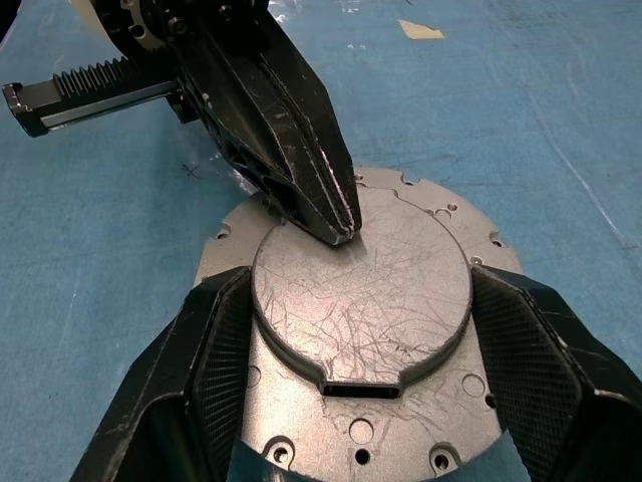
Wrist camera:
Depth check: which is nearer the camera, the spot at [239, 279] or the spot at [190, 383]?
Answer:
the spot at [190, 383]
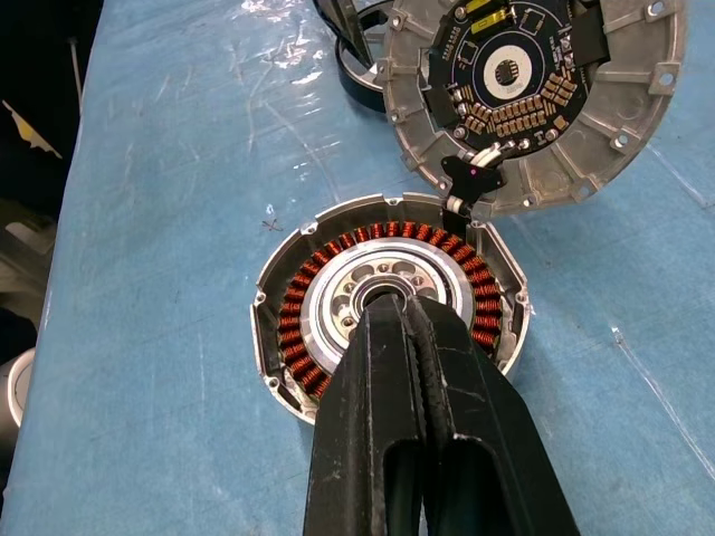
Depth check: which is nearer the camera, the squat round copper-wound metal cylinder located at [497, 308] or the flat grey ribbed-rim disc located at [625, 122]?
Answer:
the flat grey ribbed-rim disc
